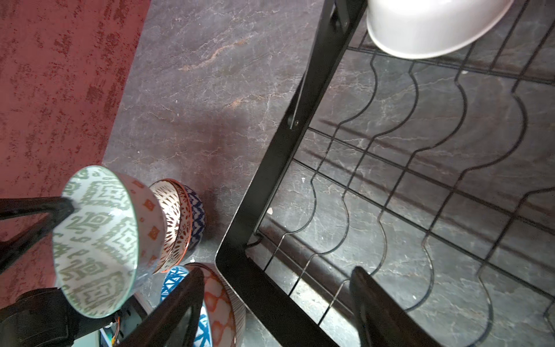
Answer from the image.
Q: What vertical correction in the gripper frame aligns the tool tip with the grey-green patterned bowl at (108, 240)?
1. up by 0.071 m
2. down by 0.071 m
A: 2
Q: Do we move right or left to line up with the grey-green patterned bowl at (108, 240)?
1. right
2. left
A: 2
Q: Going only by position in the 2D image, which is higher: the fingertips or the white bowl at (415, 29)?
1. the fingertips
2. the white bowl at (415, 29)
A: 2
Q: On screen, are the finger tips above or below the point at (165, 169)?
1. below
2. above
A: 1
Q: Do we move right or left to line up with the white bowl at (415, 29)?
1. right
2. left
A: 1
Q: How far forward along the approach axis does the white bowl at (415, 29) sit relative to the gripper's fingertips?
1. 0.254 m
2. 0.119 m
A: 2
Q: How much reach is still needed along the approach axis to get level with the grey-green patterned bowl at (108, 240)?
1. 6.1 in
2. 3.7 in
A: 2
